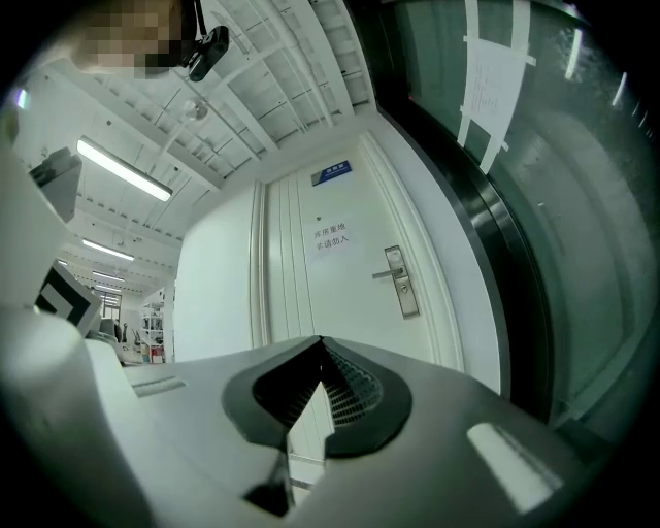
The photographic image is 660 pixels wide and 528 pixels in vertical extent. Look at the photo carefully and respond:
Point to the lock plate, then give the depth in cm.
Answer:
(402,284), 66.9 cm

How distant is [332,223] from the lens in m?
0.904

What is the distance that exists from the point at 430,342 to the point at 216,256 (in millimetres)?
1656

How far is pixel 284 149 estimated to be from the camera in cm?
129.3

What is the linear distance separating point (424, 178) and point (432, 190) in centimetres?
8.8

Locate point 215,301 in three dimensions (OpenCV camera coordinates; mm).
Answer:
(-934, 340, 1090)

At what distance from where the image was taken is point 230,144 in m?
1.282

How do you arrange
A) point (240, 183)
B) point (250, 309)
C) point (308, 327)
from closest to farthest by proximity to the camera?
point (308, 327) → point (250, 309) → point (240, 183)

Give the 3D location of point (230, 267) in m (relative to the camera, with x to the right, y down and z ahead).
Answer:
(-0.772, 0.057, 1.103)

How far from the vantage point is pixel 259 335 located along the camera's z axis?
2.770 feet

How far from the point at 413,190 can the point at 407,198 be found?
77mm

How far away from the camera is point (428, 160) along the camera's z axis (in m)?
0.680

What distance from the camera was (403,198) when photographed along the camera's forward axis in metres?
0.727

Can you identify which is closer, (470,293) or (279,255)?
(470,293)

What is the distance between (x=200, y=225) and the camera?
155.9 cm

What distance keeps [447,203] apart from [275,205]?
112.7cm

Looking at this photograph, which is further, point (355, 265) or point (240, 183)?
point (240, 183)

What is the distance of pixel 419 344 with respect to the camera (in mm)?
579
